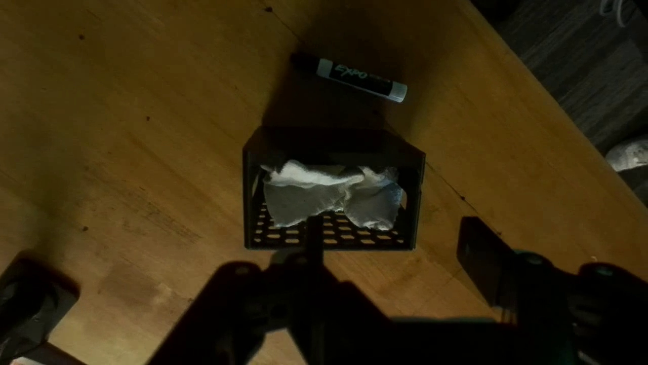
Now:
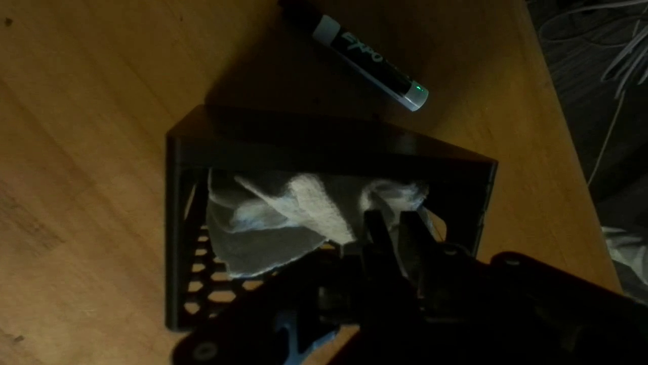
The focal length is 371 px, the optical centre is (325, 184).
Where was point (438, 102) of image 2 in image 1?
[418, 90]
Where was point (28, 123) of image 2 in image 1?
[168, 171]
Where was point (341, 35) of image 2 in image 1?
[334, 68]
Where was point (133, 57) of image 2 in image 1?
[214, 118]
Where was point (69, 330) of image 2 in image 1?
hidden
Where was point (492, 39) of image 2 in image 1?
[449, 34]
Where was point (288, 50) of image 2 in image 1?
[304, 86]
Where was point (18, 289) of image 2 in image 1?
[183, 270]
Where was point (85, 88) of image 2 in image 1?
[193, 143]
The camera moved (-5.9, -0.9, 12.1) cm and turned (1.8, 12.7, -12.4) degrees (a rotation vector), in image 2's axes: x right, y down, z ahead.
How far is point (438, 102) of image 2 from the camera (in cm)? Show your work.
Match in image 1: (418, 90)
Lens distortion: small
Corrected for the turn = (418, 90) rotated by (-1.8, -12.7, 12.4) degrees = (350, 118)
Disparity in x = 350 − 438 = -88 px
Pixels from centre = 350 − 325 = 25 px
Depth = (focal length × move right − pixels from centre × move ahead) ÷ disparity = (371 × (-5.9) − 25 × 12.1) ÷ (-88) = (-2188.9 − 302.5) ÷ (-88) = -2491.4 ÷ (-88) = 28.3 cm
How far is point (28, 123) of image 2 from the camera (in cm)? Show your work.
Match in image 1: (168, 171)
Lens distortion: small
Corrected for the turn = (168, 171) rotated by (-1.8, -12.7, 12.4) degrees = (67, 134)
Disparity in x = 67 − 28 = 39 px
Pixels from centre = 67 − 325 = -258 px
Depth = (focal length × move right − pixels from centre × move ahead) ÷ disparity = (371 × (-5.9) − (-258) × 12.1) ÷ 39 = (-2188.9 − (-3121.8)) ÷ 39 = 932.9 ÷ 39 = 23.9 cm
